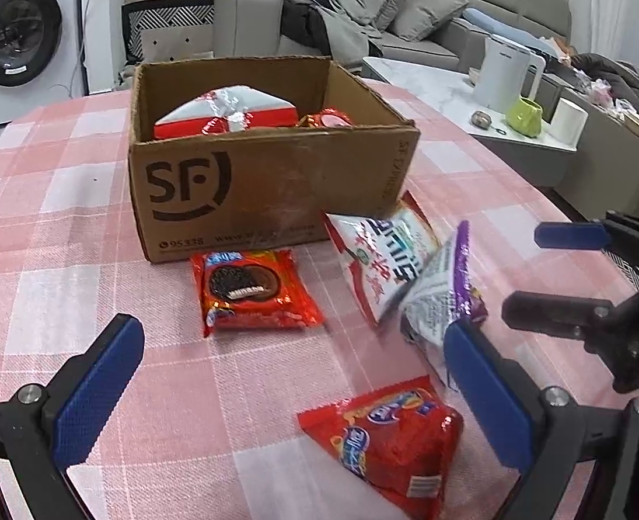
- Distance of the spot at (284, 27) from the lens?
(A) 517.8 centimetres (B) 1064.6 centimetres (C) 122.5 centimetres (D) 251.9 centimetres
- (C) 122.5 centimetres
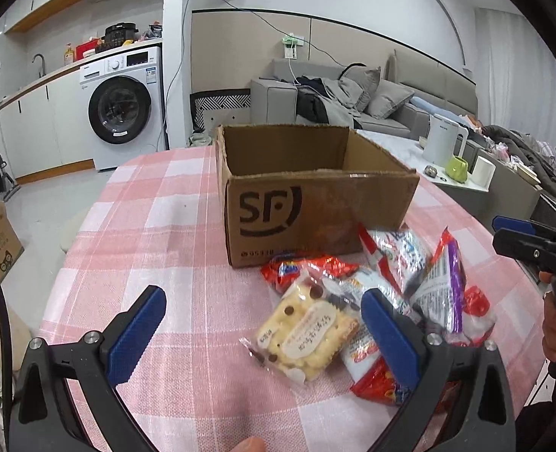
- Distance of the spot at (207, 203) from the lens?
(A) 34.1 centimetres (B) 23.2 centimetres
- (A) 34.1 centimetres
